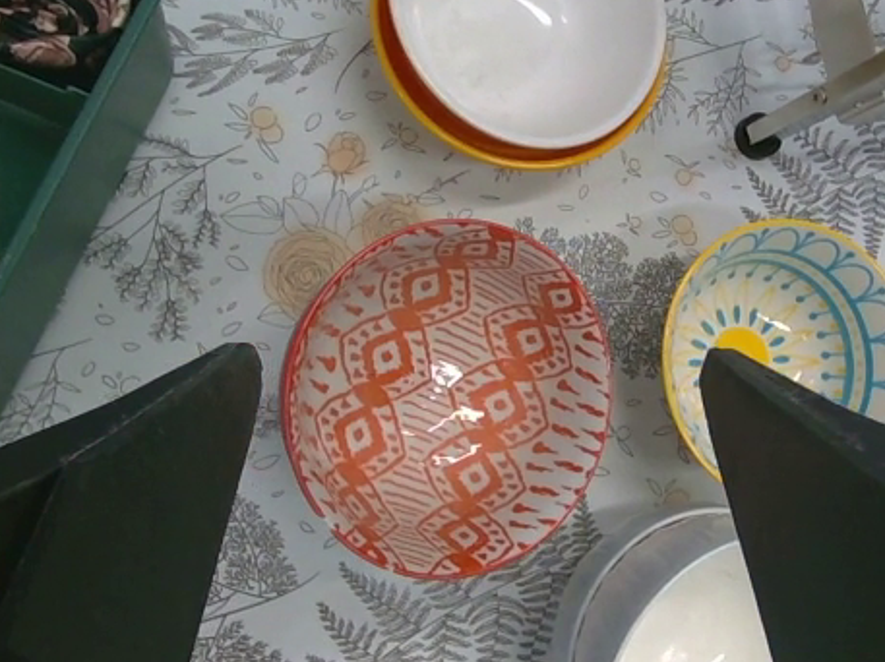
Checking the blue-and-yellow bowl @ 787,293 against the red-patterned bowl @ 448,366, the one nearer my gripper is the red-patterned bowl.
The axial distance from the jaws to the green tray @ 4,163 is 14.5cm.
Along the gripper's pointing direction, the yellow bowl @ 405,80 lies ahead of the fingertips by 16.5cm.
The lateral shift required before the jaws line up with the green tray is 19.4cm left.
